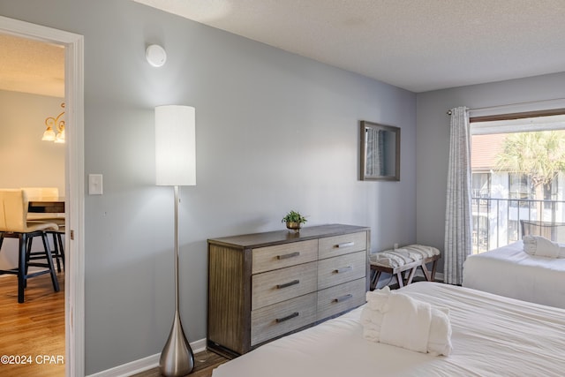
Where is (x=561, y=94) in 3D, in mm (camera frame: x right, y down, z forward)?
(2893, -972, 4102)

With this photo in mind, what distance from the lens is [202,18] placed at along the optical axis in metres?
2.77

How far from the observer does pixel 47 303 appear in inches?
155

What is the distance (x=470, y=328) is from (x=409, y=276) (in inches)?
104

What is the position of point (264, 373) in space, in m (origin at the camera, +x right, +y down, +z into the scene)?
(-0.06, 0.65, 1.38)

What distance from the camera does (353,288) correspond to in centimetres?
350

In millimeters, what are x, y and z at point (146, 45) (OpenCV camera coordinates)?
(-889, -939, 2592)

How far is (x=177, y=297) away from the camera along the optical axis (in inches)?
101

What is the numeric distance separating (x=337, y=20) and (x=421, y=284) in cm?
189

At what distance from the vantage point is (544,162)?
15.1 ft

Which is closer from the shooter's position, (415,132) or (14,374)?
(14,374)

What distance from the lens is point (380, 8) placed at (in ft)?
8.50

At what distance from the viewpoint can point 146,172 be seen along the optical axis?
2.61 m

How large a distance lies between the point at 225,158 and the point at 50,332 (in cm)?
203

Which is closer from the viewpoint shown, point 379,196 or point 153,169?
point 153,169

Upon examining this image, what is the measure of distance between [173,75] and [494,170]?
4.06 metres

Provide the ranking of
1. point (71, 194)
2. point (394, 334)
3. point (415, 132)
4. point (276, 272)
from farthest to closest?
point (415, 132) → point (276, 272) → point (71, 194) → point (394, 334)

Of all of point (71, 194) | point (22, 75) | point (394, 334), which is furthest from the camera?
point (22, 75)

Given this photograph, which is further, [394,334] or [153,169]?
[153,169]

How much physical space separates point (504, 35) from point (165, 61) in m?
2.57

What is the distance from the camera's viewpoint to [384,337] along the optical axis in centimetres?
159

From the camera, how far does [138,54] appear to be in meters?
2.55

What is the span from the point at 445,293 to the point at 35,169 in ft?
18.0
